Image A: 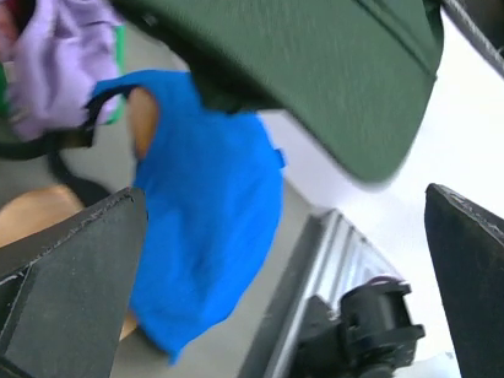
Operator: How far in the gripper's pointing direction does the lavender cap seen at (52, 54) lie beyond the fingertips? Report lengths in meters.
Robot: 0.237 m
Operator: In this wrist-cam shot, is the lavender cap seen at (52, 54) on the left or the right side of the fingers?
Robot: Left
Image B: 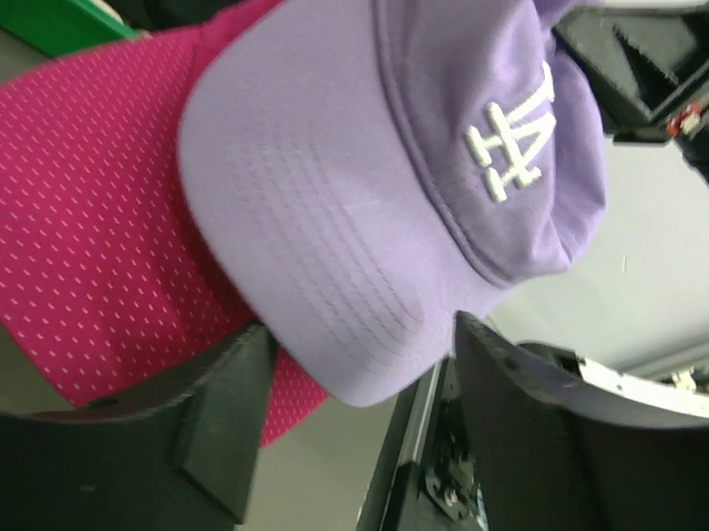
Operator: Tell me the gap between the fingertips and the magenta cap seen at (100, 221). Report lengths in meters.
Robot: 0.088 m
